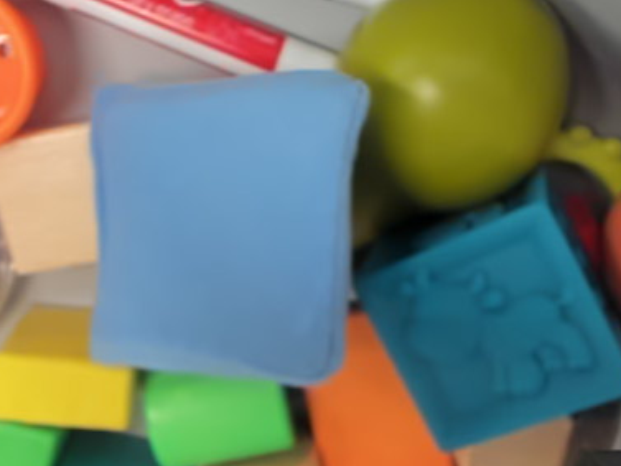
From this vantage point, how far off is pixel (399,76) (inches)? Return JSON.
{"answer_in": 8.7}
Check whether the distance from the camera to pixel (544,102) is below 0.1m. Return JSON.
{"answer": false}
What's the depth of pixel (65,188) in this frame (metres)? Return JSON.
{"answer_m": 0.262}
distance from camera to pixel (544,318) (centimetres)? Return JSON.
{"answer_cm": 21.8}
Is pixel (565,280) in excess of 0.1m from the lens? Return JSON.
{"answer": true}
